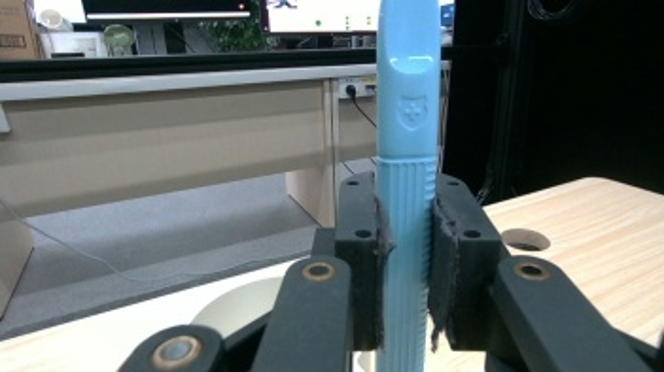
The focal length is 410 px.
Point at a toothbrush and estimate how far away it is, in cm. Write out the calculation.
Pixel: (407, 50)
Opposite edges: (376, 177), (433, 177)
Apparent size = 433 - 376 = 57 px
Actual size ≈ 1.2 cm
Distance = focal length · actual size / apparent size = 410 · 1.2 / 57 = 8.6 cm
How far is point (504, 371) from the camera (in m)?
0.071
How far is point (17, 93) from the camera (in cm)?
114.5
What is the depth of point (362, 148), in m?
1.772
